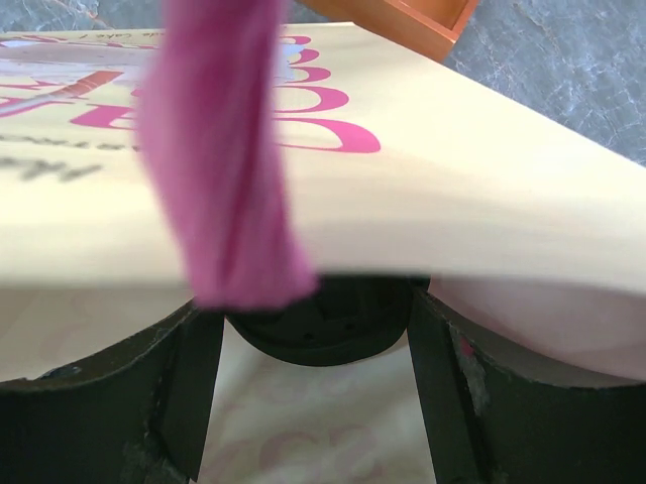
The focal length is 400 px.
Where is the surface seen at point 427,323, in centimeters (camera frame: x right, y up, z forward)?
(3.3, -2.5, 12.2)

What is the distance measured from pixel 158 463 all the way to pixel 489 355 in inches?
3.00

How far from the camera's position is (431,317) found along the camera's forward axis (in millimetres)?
117

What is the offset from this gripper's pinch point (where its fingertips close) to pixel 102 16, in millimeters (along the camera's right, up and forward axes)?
(-169, 198, 157)

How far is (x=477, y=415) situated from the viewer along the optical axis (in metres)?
0.084

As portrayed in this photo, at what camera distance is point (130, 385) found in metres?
0.074

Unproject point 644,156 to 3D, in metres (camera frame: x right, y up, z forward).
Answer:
(0.291, 0.078, 0.351)

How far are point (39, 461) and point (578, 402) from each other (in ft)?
0.243

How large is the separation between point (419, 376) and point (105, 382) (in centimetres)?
9.6

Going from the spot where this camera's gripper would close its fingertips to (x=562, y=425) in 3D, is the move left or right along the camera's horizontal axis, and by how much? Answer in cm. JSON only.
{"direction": "right", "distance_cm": 3.6}

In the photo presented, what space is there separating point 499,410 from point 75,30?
1.222ft

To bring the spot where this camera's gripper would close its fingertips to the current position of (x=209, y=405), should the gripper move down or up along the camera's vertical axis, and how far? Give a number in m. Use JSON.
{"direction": "down", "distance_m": 0.032}

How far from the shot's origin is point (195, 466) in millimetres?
112

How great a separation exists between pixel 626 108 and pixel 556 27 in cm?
9.8

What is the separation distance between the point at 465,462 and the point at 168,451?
0.229ft

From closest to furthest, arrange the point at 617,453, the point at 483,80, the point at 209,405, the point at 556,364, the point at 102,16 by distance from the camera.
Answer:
the point at 617,453 < the point at 556,364 < the point at 209,405 < the point at 102,16 < the point at 483,80

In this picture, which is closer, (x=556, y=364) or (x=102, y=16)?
(x=556, y=364)

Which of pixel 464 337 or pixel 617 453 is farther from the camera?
pixel 464 337

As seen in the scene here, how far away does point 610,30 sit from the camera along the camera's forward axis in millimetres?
368

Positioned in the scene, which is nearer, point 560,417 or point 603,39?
point 560,417

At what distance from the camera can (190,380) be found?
10.7cm

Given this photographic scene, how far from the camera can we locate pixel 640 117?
35.7 cm

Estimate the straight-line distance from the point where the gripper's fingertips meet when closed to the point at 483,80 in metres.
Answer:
0.290

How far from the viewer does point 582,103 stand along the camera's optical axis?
351 millimetres

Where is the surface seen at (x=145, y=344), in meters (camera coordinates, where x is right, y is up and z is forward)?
(-0.041, -0.024, 0.091)

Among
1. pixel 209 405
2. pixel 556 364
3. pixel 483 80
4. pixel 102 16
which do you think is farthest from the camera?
pixel 483 80

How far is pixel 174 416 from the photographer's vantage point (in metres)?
0.096
